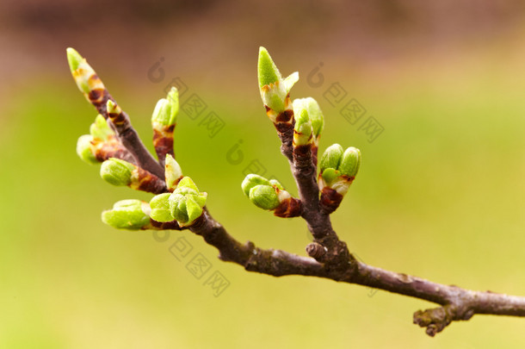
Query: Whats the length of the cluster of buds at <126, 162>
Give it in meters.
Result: 0.033 m.
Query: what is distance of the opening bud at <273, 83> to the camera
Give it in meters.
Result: 0.097 m.
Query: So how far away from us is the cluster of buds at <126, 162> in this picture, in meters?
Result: 0.111 m.
